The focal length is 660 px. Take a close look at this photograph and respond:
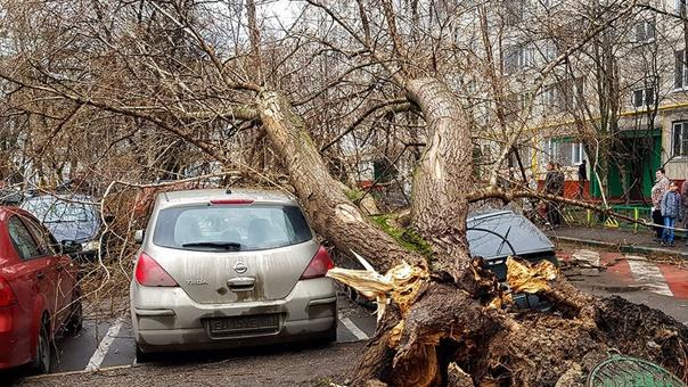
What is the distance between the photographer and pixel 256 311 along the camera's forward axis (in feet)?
18.2

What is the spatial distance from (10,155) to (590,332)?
26.5ft

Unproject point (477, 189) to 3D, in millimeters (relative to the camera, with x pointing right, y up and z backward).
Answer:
(1340, 40, -6559)

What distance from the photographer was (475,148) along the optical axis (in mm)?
8469

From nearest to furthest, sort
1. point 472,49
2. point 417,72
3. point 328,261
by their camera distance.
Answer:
point 328,261, point 417,72, point 472,49

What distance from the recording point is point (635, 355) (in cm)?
367

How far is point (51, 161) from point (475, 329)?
6774mm

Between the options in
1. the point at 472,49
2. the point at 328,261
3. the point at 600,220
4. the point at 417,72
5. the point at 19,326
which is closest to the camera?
the point at 19,326

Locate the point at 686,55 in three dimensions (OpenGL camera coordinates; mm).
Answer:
(9224, 3729, -17656)

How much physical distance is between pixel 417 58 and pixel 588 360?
208 inches

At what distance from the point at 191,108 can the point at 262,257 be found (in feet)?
11.8

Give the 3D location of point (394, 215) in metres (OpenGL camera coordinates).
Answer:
(0.48, -0.21, -6.23)

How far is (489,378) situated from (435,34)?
22.3 ft

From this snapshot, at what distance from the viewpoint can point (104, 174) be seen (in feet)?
26.1

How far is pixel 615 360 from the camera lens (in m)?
3.29

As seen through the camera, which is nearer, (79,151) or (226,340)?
(226,340)

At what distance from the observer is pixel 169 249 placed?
5.60m

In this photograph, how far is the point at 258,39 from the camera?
9281 mm

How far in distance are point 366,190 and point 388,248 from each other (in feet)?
9.01

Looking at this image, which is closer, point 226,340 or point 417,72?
point 226,340

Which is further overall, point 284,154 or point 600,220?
point 600,220

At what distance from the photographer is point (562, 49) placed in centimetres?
1208

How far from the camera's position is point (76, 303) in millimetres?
6973
